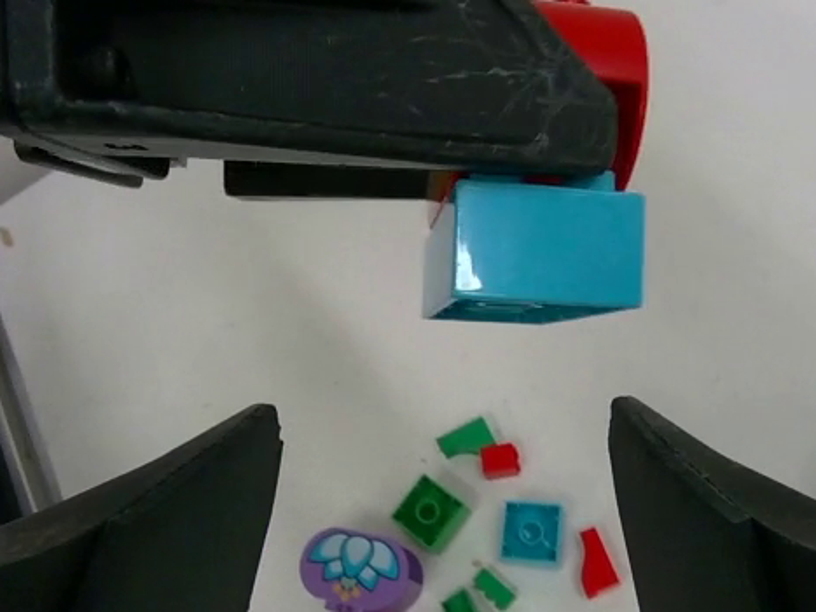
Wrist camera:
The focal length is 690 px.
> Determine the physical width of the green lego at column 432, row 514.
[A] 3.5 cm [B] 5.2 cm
[A] 3.5 cm
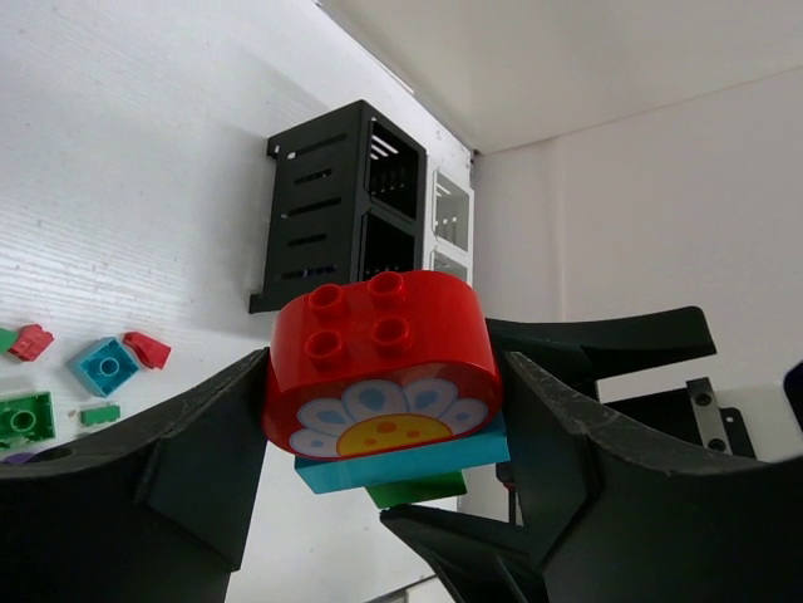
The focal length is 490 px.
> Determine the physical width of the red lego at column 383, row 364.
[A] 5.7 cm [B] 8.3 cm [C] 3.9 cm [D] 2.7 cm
[A] 5.7 cm
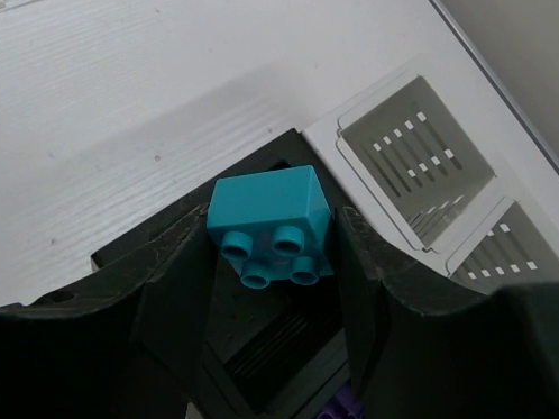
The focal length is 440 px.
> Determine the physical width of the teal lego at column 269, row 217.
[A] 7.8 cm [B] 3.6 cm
[B] 3.6 cm
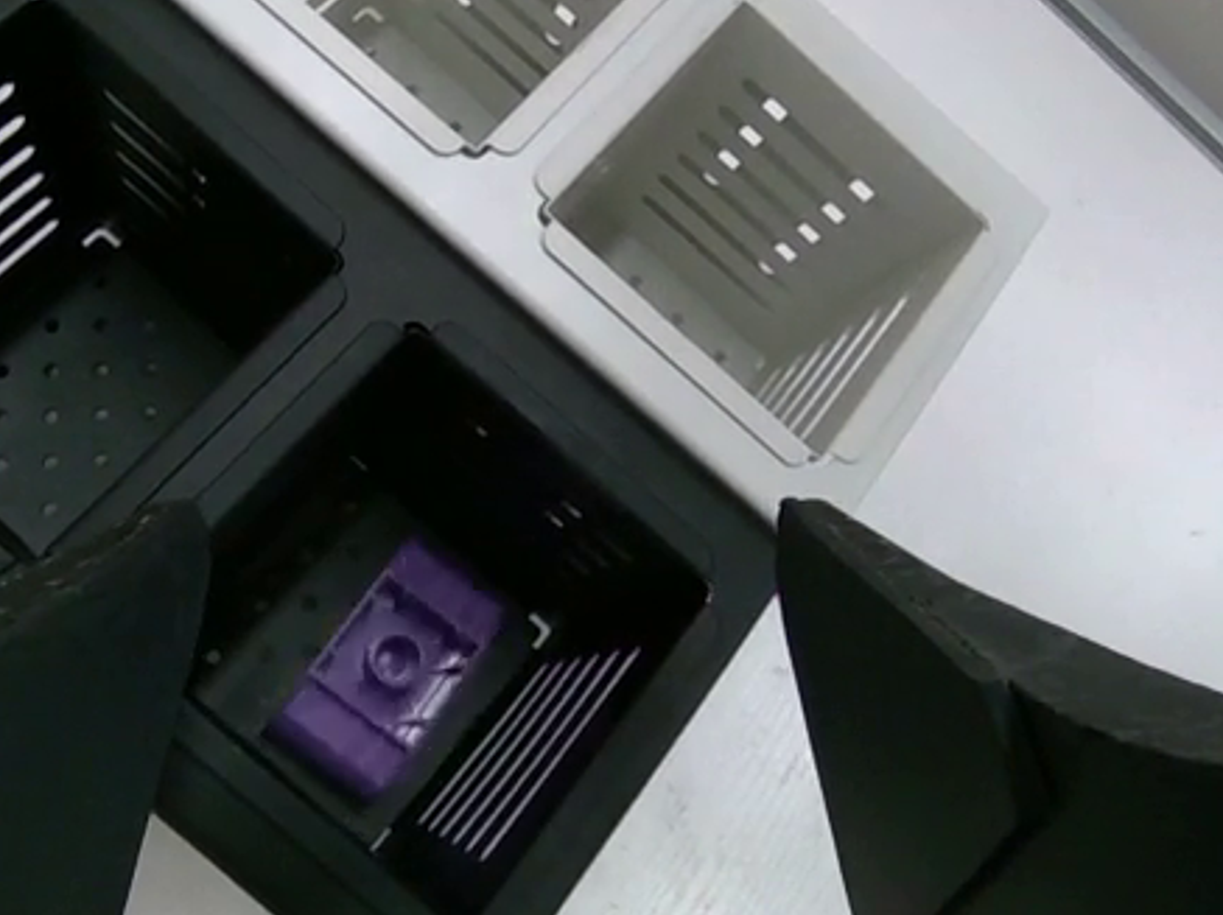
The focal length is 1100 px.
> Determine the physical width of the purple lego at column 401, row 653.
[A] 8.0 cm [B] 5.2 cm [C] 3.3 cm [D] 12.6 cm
[C] 3.3 cm
